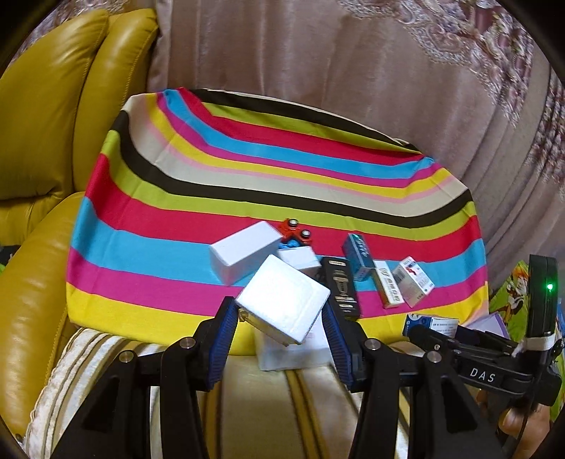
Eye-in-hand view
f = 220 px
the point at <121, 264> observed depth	22.7 centimeters
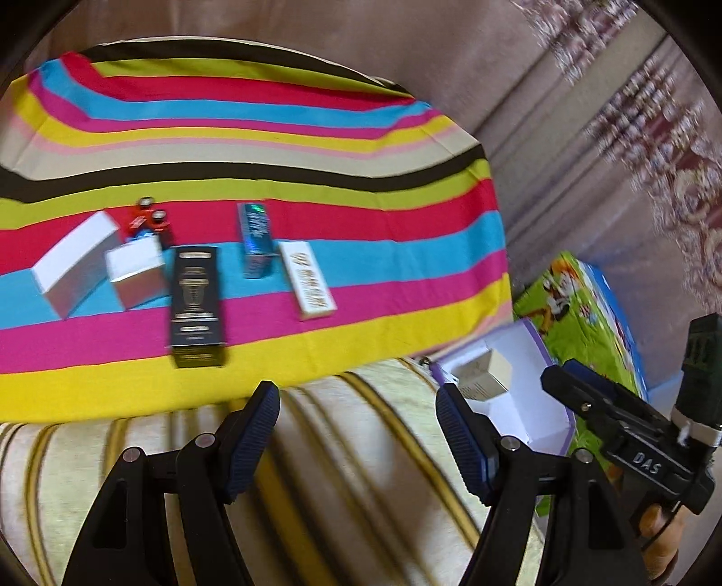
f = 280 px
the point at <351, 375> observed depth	21.3 centimeters
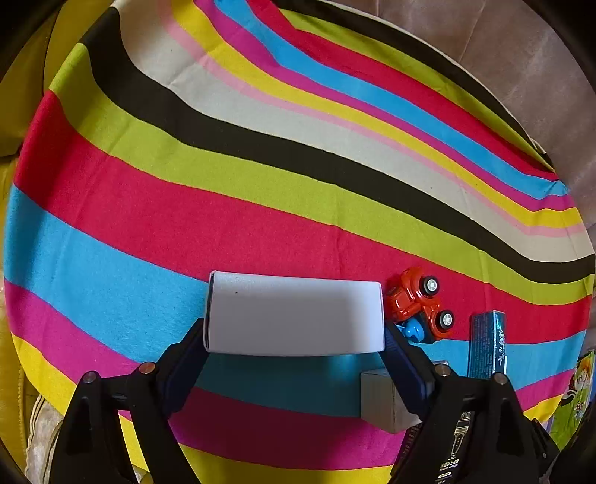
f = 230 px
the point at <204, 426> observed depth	10.0 centimeters
